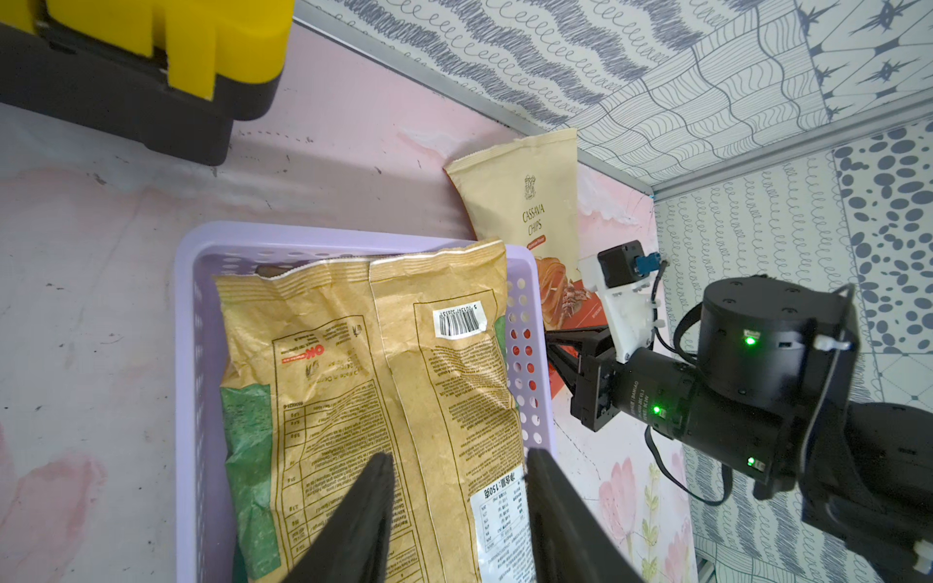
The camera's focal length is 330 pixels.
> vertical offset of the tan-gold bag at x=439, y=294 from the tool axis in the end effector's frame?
1.2 in down
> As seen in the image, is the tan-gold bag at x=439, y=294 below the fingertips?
no
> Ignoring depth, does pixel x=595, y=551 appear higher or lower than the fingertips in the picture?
lower
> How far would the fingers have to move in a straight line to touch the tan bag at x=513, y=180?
14.0 in
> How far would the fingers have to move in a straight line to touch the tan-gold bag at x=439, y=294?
6.2 in
